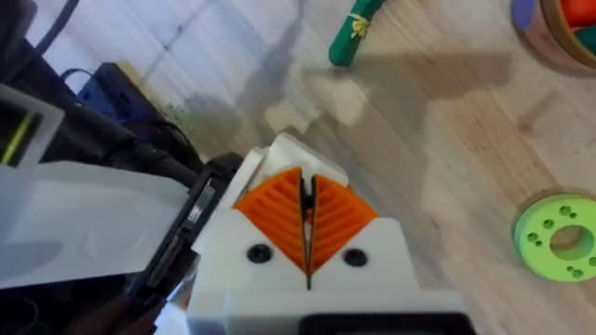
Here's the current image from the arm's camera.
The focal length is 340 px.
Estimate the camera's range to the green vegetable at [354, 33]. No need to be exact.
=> Roughly 32 cm.
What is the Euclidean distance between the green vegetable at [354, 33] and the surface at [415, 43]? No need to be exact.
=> I'd say 6 cm.
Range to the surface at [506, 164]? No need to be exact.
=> Maybe 34 cm.
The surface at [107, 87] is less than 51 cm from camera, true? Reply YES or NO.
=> YES
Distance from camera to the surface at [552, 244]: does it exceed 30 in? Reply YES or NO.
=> NO
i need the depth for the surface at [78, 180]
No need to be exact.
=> 13 cm, roughly.
